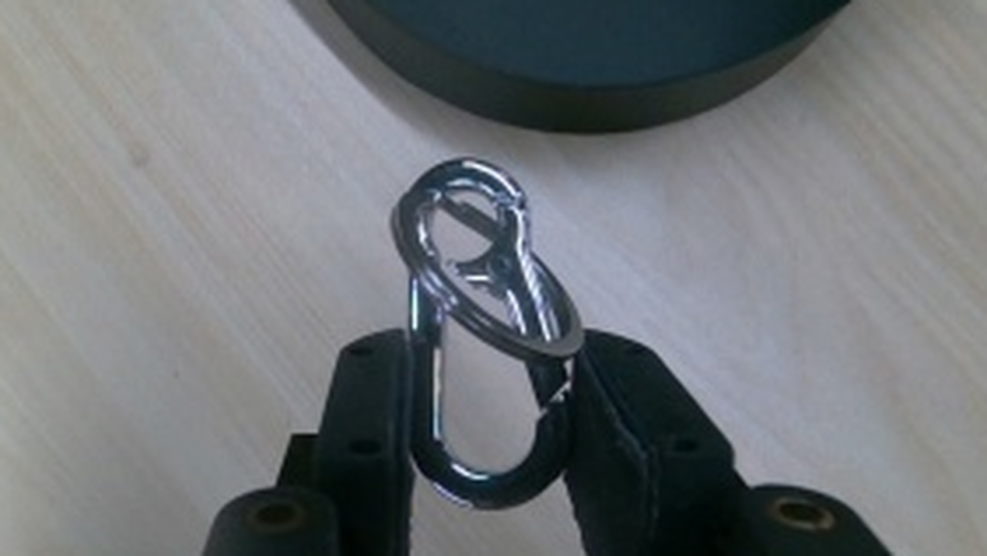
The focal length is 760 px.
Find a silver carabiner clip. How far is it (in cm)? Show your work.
Position in the image: (540, 333)
Endpoints: (477, 161), (508, 506)
Span in the image = √((508 − 477)² + (506 − 161)²) = 346 px
True span ≈ 4.9 cm
Depth = focal length × true span / span in the image = 760 × 4.9 / 346 = 10.8 cm
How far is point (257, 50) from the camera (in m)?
0.191
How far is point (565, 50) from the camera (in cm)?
18.5
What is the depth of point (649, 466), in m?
0.075
